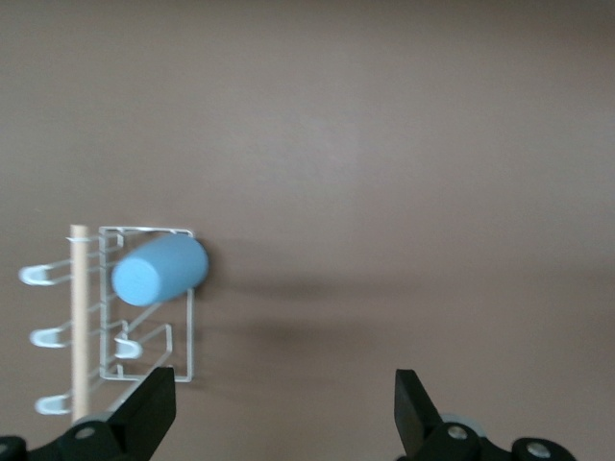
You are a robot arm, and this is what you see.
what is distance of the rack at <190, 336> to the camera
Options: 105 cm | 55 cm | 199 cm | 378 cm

55 cm

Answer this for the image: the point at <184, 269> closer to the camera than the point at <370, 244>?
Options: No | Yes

Yes

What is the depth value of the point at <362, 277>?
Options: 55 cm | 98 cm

55 cm

